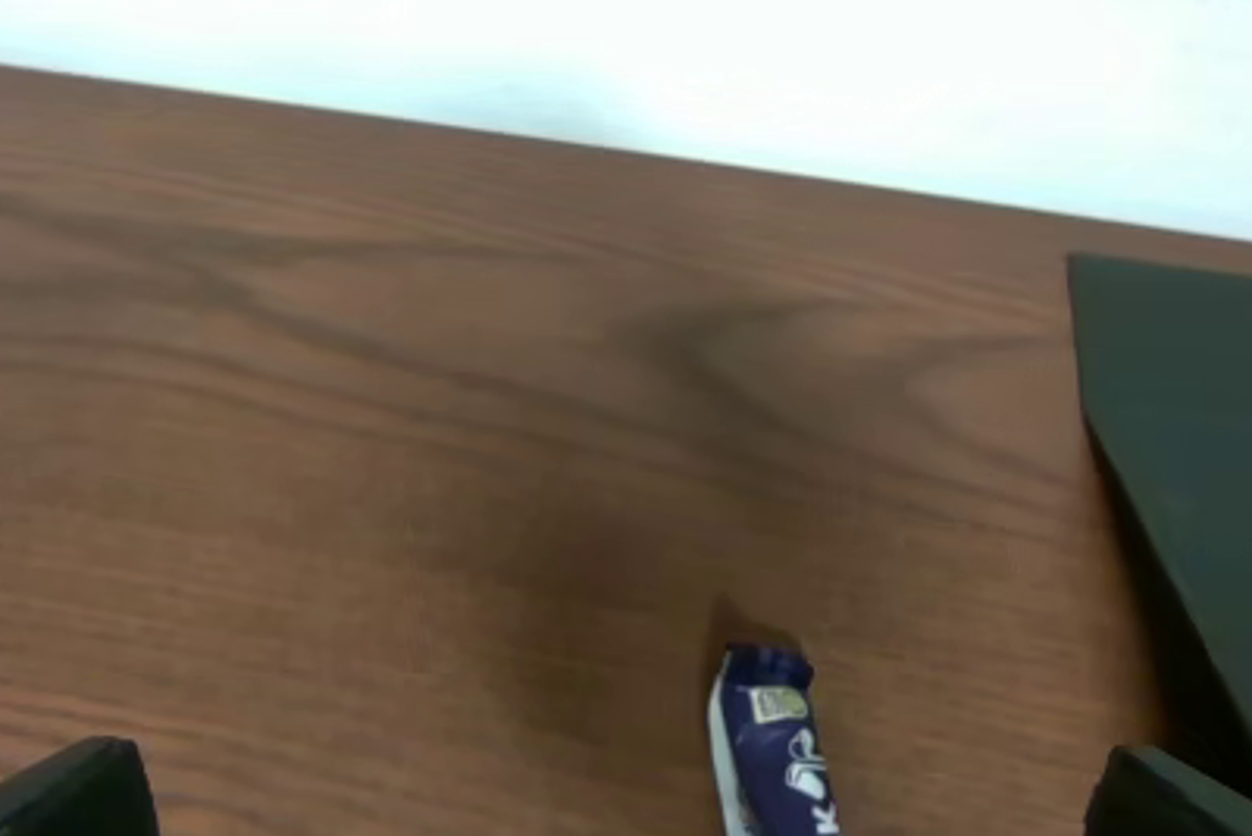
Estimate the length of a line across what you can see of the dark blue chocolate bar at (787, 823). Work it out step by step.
Actual size: about 3.4 cm
Edges: (729, 833), (837, 815)
Size in pixels = sqrt((837 - 729)^2 + (833 - 815)^2) = 109 px
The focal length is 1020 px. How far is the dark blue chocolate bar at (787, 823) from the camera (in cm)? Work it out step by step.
Depth = focal length * actual size / size in pixels = 1020 * 3.4 / 109 = 31.8 cm
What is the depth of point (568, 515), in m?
0.36
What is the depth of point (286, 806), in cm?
31.2
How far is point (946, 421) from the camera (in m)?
0.39
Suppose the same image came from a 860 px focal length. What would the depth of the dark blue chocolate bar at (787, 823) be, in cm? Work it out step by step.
Depth = focal length * actual size / size in pixels = 860 * 3.4 / 109 = 26.8 cm
